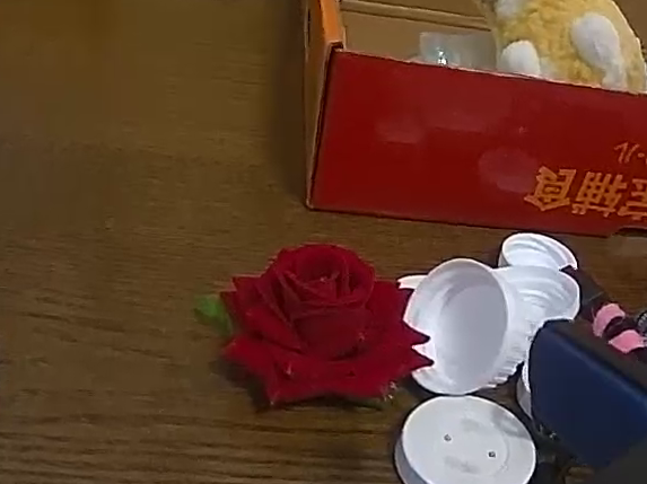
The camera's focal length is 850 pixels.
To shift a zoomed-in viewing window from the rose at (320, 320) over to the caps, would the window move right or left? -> right
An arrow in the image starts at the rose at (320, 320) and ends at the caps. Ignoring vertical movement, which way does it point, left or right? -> right
